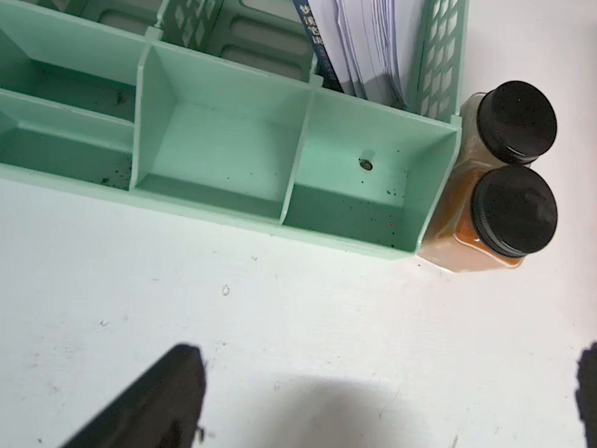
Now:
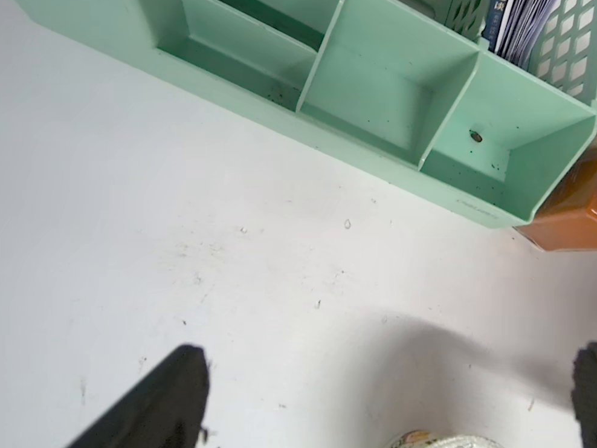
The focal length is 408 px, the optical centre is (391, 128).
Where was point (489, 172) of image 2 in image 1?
[385, 199]
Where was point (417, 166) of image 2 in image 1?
[279, 220]
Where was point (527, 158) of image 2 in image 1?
[414, 180]
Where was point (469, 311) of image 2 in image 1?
[374, 355]
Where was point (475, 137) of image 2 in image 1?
[365, 165]
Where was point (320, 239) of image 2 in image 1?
[195, 313]
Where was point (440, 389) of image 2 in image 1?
out of view
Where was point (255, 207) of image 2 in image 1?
[116, 294]
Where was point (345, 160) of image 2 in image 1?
[215, 222]
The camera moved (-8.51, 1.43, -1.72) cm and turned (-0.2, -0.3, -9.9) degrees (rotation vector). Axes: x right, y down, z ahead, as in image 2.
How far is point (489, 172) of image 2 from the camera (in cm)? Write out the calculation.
In image 1: (385, 199)
Lens distortion: small
Corrected for the turn = (385, 199) rotated by (0.2, 0.3, 9.9) degrees = (375, 196)
Shift in x = 375 − 489 = -114 px
Pixels from centre = 375 − 391 = -16 px
Depth = (focal length × move right − pixels from centre × move ahead) / shift = (408 × (-8.51) − (-16) × (-1.72)) / (-114) = (-3472.08 − 27.52) / (-114) = -3499.6 / (-114) = 30.7 cm
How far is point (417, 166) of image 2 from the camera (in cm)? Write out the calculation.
In image 1: (279, 220)
Lens distortion: small
Corrected for the turn = (279, 220) rotated by (0.2, 0.3, 9.9) degrees = (267, 198)
Shift in x = 267 − 417 = -150 px
Pixels from centre = 267 − 391 = -124 px
Depth = (focal length × move right − pixels from centre × move ahead) / shift = (408 × (-8.51) − (-124) × (-1.72)) / (-150) = (-3472.08 − 213.28) / (-150) = -3685.36 / (-150) = 24.6 cm
